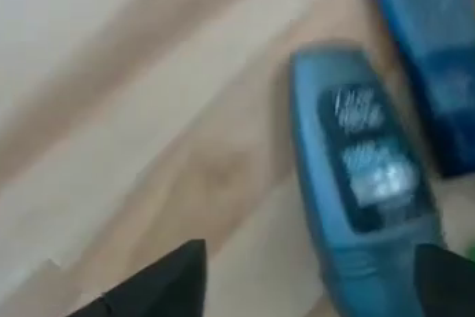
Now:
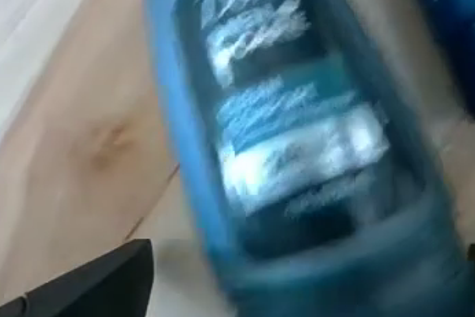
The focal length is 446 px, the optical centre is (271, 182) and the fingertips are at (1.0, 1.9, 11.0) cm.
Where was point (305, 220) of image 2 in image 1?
[386, 215]
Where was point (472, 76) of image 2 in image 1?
[446, 156]
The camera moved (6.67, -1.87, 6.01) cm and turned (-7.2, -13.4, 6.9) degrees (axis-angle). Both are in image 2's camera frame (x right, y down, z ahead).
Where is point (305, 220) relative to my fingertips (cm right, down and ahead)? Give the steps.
Match in image 1: (386, 215)
Lens distortion: small
With the camera's turn undone = (386, 215) rotated by (7.2, 13.4, -6.9) degrees = (507, 137)
Disparity in x = 507 - 305 = 202 px
Pixels from centre = 507 - 271 = 236 px
Depth = (focal length * move right - pixels from centre * move ahead) / disparity = (446 * 6.67 - 236 * 6.01) / 202 = (2974.82 - 1418.36) / 202 = 1556.46 / 202 = 7.7 cm
Right of the camera = (x - centre x) * depth / focal length = (305 - 271) * 7.7 / 446 = 0.6 cm
Down from the camera = (y - centre y) * depth / focal length = (220 - 182) * 7.7 / 446 = 0.7 cm
From the fingertips = (right, down, depth) - fingertips = (0.6, 0.7, 7.7) - (1.0, 1.9, 11.0) = (-0.4, -1.2, -3.3) cm
Would closing now pinch that exact spot? no
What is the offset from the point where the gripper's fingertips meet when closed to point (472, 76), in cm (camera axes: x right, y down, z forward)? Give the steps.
Match in image 1: (446, 156)
Lens distortion: small
With the camera's turn undone = (446, 156) rotated by (7.2, 13.4, -6.9) degrees = (577, 60)
Disparity in x = 577 - 472 = 105 px
Pixels from centre = 577 - 271 = 306 px
Depth = (focal length * move right - pixels from centre * move ahead) / disparity = (446 * 6.67 - 306 * 6.01) / 105 = (2974.82 - 1839.06) / 105 = 1135.76 / 105 = 10.8 cm
Right of the camera = (x - centre x) * depth / focal length = (472 - 271) * 10.8 / 446 = 4.9 cm
Down from the camera = (y - centre y) * depth / focal length = (76 - 182) * 10.8 / 446 = -2.6 cm
From the fingertips = (right, down, depth) - fingertips = (4.9, -2.6, 10.8) - (1.0, 1.9, 11.0) = (3.9, -4.5, -0.2) cm
Would closing now pinch that exact spot? no
